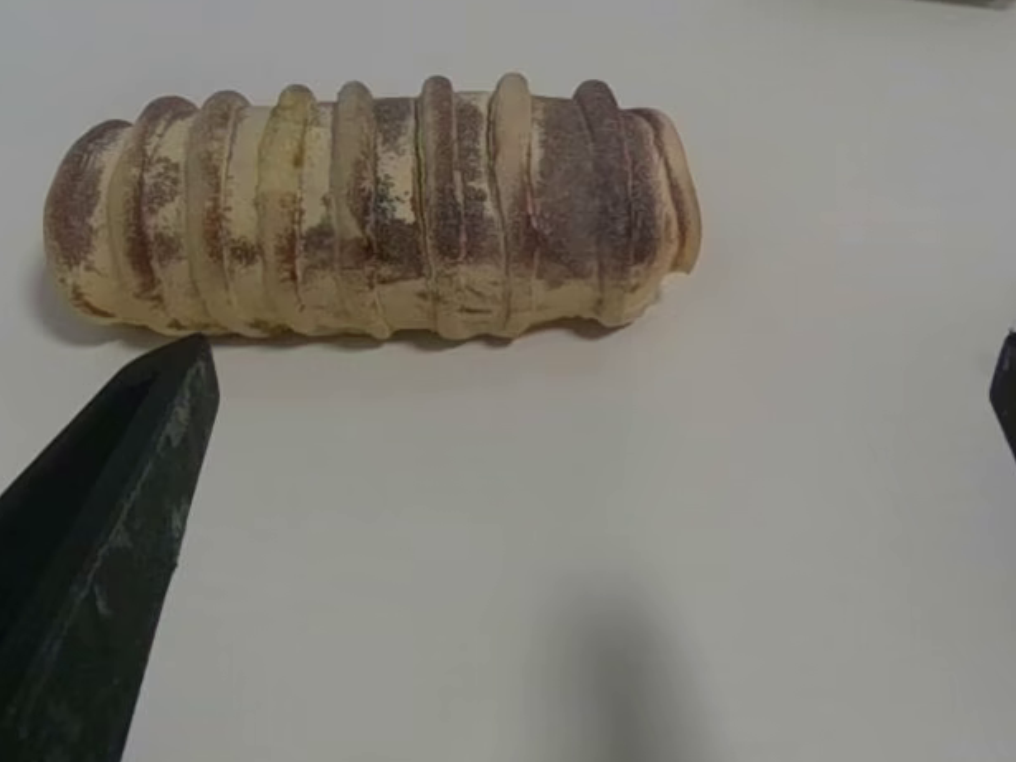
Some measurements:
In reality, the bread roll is 67 mm wide.
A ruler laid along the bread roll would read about 172 mm.
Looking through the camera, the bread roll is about 264 mm away.
